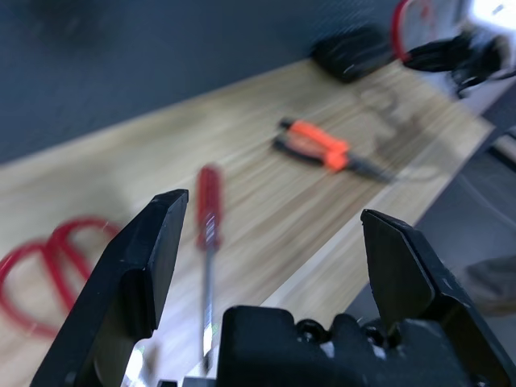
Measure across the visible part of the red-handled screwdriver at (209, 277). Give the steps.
True span ≈ 18.2 cm
Edge pixels: (209, 165), (209, 368)
Apparent span = 368 - 165 = 203 px
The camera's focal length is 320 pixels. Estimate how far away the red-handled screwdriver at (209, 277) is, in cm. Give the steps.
Distance from the camera = focal length × true span / apparent span = 320 × 18.2 / 203 = 28.7 cm
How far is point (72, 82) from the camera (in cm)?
27.1
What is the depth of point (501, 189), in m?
1.297
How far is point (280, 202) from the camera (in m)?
0.323
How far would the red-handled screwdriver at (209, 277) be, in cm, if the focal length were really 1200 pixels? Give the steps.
Distance from the camera = focal length × true span / apparent span = 1200 × 18.2 / 203 = 107.6 cm
